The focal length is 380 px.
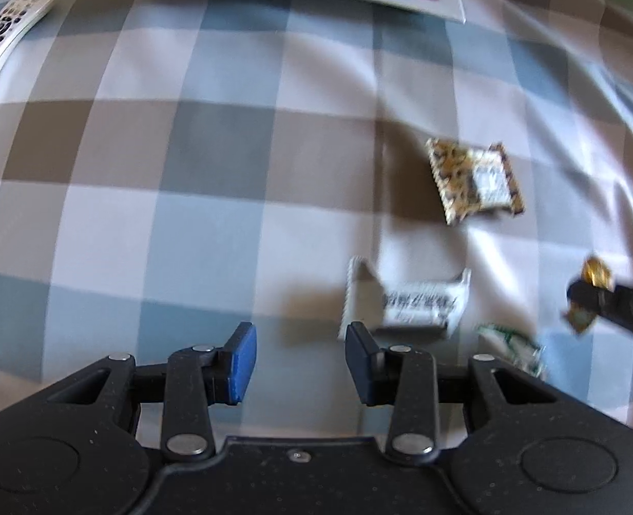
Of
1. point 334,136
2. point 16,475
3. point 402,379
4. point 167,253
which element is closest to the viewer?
point 16,475

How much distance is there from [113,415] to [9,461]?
0.03 metres

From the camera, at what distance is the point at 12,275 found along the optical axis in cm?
18.8

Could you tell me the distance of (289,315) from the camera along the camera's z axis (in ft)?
0.69

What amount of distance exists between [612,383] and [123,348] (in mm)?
359

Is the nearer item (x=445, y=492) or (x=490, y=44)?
(x=445, y=492)

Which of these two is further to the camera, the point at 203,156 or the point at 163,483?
the point at 203,156

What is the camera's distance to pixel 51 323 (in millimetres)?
189

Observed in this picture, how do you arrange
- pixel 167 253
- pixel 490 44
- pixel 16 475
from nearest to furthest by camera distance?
pixel 16 475 < pixel 167 253 < pixel 490 44

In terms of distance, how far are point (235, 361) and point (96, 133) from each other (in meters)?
0.19

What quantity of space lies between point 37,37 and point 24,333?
0.24 metres

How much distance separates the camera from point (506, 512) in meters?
0.04

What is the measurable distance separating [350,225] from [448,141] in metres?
0.09

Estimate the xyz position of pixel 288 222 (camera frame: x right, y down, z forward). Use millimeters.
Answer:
(-16, -20, 218)

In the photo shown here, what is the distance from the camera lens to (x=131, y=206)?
207 millimetres

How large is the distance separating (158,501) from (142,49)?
0.903 feet

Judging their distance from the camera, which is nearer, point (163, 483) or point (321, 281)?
point (163, 483)

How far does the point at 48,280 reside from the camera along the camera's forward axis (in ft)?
0.63

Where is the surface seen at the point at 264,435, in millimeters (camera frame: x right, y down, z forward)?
(-28, 99, 196)

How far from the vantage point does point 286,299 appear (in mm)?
211

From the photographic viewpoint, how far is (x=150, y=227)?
0.21 meters

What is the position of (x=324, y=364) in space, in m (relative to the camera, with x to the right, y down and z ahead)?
(0.005, 0.059, 0.207)

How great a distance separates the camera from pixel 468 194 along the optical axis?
21.5 cm
